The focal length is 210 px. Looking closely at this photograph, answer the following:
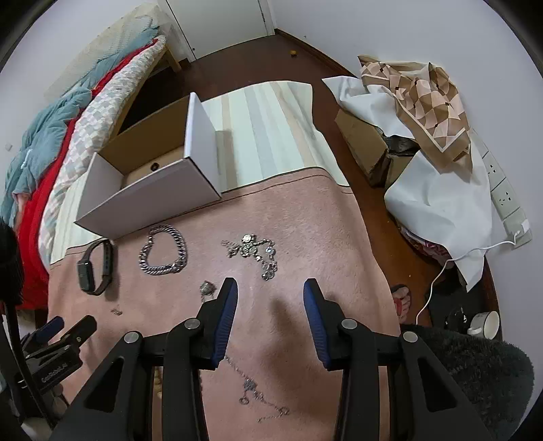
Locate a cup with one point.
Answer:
(485, 323)

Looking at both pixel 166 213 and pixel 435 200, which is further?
pixel 435 200

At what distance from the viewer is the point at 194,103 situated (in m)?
0.184

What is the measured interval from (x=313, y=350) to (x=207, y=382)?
0.101 metres

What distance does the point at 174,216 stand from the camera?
22.2 cm

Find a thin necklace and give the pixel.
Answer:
(251, 383)

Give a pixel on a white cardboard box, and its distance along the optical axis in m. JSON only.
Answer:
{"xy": [149, 199], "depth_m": 0.182}

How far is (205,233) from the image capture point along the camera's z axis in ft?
0.668

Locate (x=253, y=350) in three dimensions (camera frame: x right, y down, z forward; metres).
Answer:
(-0.014, 0.100, 0.154)

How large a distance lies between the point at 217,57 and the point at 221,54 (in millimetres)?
60

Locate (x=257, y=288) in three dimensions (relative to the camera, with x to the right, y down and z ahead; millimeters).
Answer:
(-10, 49, 174)

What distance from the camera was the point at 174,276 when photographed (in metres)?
0.194

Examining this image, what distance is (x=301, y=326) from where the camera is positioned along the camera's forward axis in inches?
6.08

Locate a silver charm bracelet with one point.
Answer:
[254, 250]

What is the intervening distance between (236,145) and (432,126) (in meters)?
0.538

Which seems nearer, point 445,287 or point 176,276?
point 176,276

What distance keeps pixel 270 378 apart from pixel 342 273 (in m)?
0.108

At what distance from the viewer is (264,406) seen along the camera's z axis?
13.2 centimetres

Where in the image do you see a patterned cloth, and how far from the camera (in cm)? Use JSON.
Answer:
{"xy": [421, 91], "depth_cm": 36.7}

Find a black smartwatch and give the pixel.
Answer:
(94,266)

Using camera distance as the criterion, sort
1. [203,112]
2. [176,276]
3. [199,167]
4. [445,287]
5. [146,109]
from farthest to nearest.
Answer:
1. [146,109]
2. [445,287]
3. [203,112]
4. [176,276]
5. [199,167]

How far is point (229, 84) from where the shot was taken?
110.9cm

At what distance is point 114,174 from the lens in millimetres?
253
